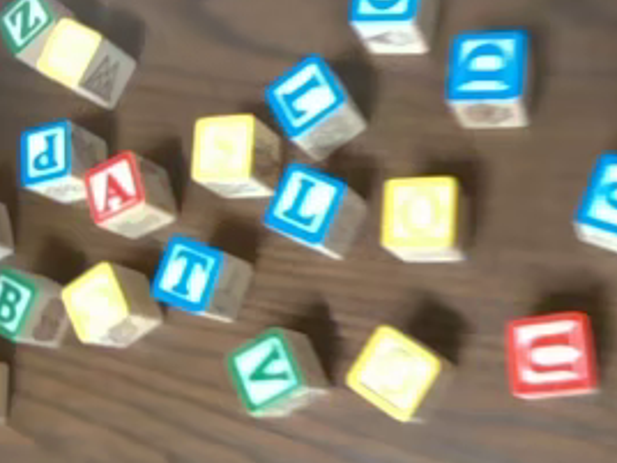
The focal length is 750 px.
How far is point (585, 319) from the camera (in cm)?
28.9
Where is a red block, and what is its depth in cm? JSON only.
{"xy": [549, 342], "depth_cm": 29.0}
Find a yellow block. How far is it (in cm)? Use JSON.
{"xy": [394, 369], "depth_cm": 30.8}
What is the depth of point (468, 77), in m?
0.31
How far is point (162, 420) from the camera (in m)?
0.37
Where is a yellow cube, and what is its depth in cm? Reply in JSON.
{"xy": [420, 201], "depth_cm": 31.2}
